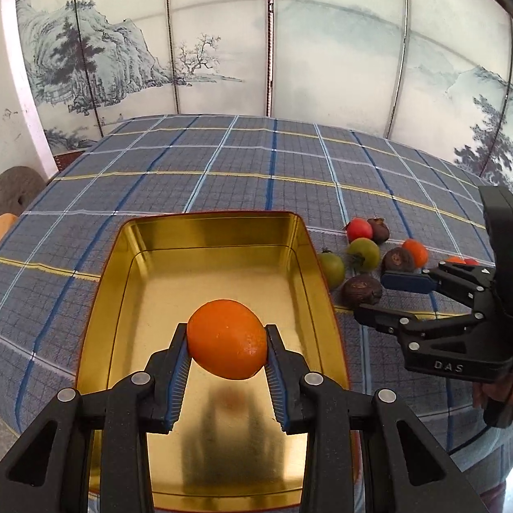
<question>Which is nearer the right edge of the frame, the green fruit at <363, 253> or the small orange at <227, 343>?</question>
<answer>The green fruit.</answer>
<question>Which direction word would mislead someone about where the small orange at <227, 343> is relative to the dark wrinkly fruit at <363, 288>, right or left?</question>
<answer>Right.</answer>
<question>In a re-render with exponential distance fog, which would show weaker contrast, the dark wrinkly fruit at <363, 288> or the small orange at <227, 343>?</question>
<answer>The dark wrinkly fruit.</answer>
<question>Suppose a depth sensor read the small orange at <227, 343> as exactly as far away as the green fruit at <363, 253>, and the reading for the green fruit at <363, 253> was accurate. Was the reading for the small orange at <227, 343> too low or too high?</question>
<answer>Too high.</answer>
<question>Which side of the image, right or left, is nearer to the dark wrinkly fruit at <363, 288>?</question>
<answer>Right.</answer>
